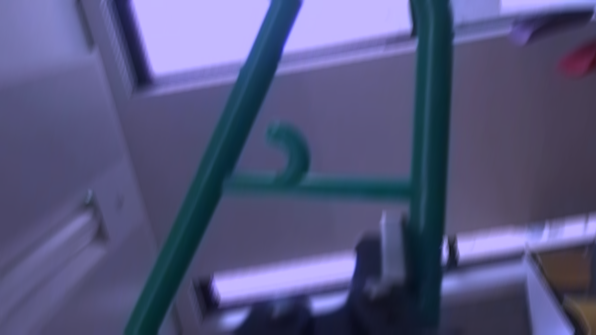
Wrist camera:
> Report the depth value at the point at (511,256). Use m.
3.84 m
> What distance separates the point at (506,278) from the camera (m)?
3.68 m
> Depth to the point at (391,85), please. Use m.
3.35 m
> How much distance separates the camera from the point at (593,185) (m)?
3.38 m
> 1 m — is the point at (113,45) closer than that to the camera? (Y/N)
N
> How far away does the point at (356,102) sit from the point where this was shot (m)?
3.39 m
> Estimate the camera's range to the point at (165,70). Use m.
3.64 m
